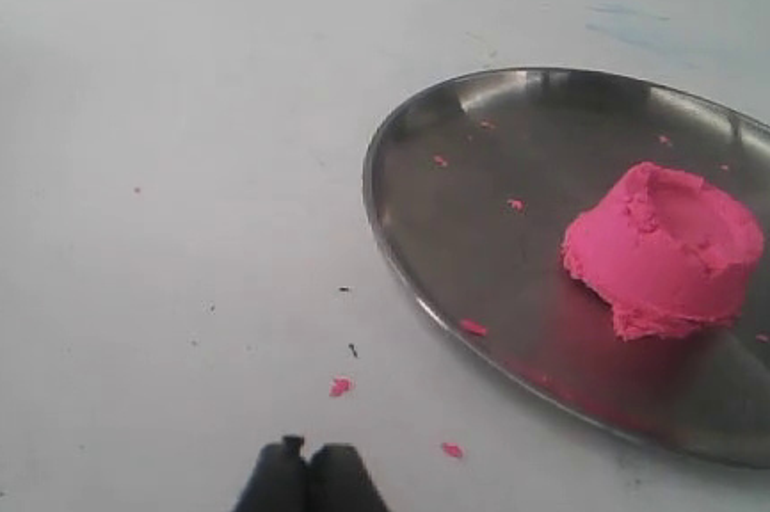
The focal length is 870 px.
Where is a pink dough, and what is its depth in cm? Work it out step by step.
Pixel: (665, 248)
Endpoints: (610, 192), (728, 322)
Size in pixels = √((728 - 610)² + (322 - 192)²) = 176 px
True size ≈ 6.9 cm
Distance = focal length · true size / size in pixels = 870 · 6.9 / 176 = 34.1 cm
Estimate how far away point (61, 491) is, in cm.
25.9
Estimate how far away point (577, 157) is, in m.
0.445
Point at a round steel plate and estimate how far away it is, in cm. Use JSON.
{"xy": [769, 393], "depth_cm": 33.4}
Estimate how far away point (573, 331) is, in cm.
34.6
